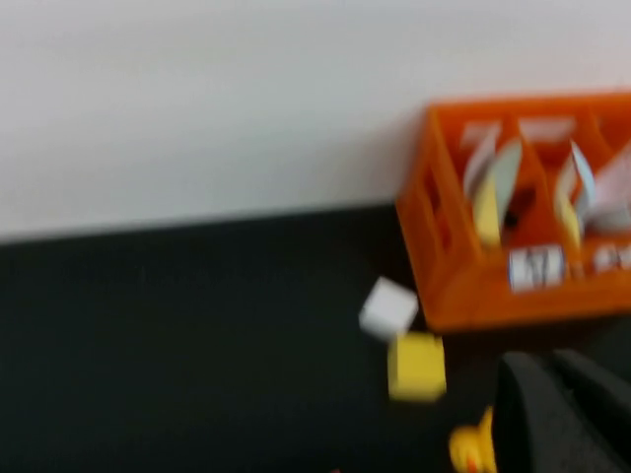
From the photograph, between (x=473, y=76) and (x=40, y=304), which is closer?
(x=473, y=76)

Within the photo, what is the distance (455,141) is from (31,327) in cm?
37.1

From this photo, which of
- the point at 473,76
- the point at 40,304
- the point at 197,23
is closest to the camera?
the point at 197,23

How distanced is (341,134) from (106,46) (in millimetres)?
187

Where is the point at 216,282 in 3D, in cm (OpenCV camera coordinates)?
(-8.4, 3.3, 52.3)

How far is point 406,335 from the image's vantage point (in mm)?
506

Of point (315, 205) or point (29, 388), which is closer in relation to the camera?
point (29, 388)

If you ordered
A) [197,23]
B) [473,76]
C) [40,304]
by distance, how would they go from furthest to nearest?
[40,304] → [473,76] → [197,23]

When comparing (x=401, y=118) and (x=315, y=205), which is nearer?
(x=401, y=118)

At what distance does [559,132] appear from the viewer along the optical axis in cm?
48.7

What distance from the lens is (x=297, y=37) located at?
37.5cm

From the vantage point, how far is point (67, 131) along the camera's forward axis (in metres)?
0.423

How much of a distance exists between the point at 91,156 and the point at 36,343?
157 millimetres

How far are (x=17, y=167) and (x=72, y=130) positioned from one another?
6.3 cm

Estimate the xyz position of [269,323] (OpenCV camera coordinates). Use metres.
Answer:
(-0.036, 0.067, 0.507)

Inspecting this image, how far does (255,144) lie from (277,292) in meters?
0.134

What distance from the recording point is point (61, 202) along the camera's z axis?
0.496 m

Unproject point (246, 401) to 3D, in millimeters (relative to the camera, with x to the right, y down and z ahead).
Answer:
(-51, 123, 469)

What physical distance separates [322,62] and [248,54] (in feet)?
0.165

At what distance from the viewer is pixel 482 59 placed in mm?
417

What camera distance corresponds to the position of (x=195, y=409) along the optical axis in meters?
0.461

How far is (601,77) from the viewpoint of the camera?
1.483ft

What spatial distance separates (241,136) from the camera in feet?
1.494
